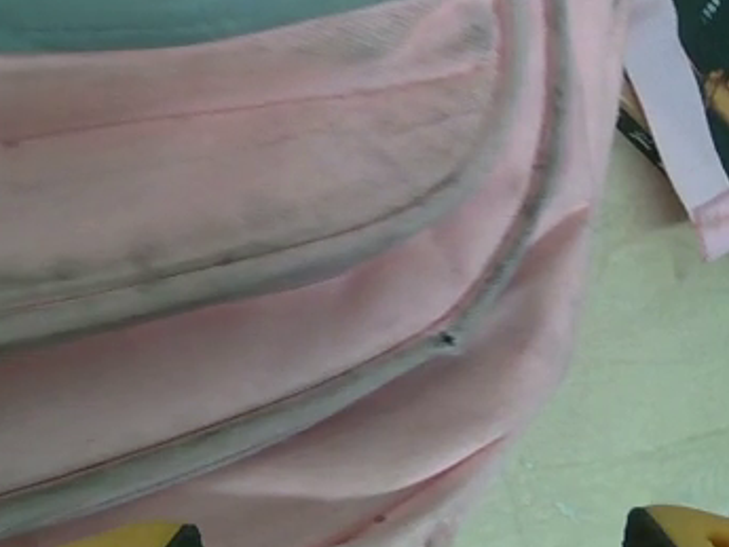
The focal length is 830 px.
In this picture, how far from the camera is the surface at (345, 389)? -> In camera coordinates, the surface at (345, 389) has a depth of 14.8 centimeters.
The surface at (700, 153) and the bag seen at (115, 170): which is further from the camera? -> Comparing how far the surface at (700, 153) and the bag seen at (115, 170) are from the camera, the farther is the surface at (700, 153).
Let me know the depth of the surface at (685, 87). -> The estimated depth of the surface at (685, 87) from the camera is 25.4 centimeters.
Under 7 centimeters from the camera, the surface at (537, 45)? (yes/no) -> no
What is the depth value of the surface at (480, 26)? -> The depth of the surface at (480, 26) is 14.9 centimeters.
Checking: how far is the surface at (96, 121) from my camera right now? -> The camera sees the surface at (96, 121) at a depth of 12.3 centimeters.
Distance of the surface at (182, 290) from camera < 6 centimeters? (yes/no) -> no
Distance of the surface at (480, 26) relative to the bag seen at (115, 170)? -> Going straight from the bag seen at (115, 170) to the surface at (480, 26) covers 7.0 centimeters.
